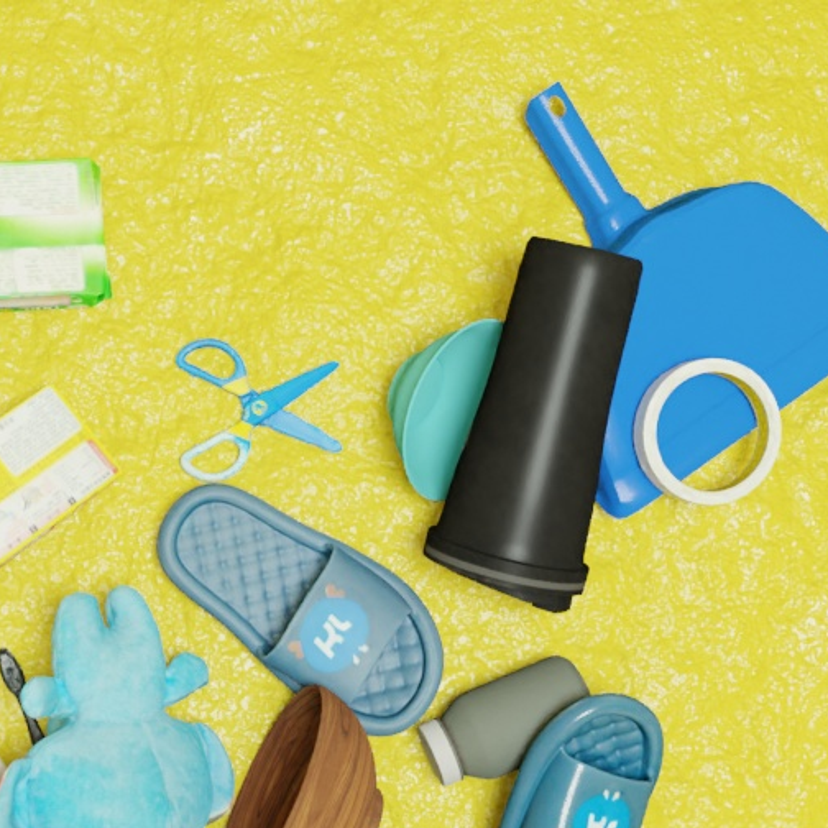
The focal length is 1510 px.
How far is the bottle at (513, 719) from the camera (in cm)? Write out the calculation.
Edge pixels: (430, 760), (585, 683)
Physical size parallel to the image plane: about 11.3 cm
Apparent size = sqrt((585 - 430)^2 + (760 - 683)^2) = 173 px
Depth = focal length * physical size / apparent size = 1510 * 11.3 / 173 = 98.6 cm
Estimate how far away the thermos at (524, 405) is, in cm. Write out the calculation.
Edge pixels: (614, 253), (498, 590)
Physical size parallel to the image plane: about 22.3 cm
Apparent size = sqrt((614 - 498)^2 + (590 - 253)^2) = 356 px
Depth = focal length * physical size / apparent size = 1510 * 22.3 / 356 = 94.6 cm
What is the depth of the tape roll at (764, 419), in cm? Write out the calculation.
Edge pixels: (632, 432), (782, 432)
Physical size parallel to the image plane: about 9.7 cm
Apparent size = 782 - 632 = 150 px
Depth = focal length * physical size / apparent size = 1510 * 9.7 / 150 = 97.6 cm
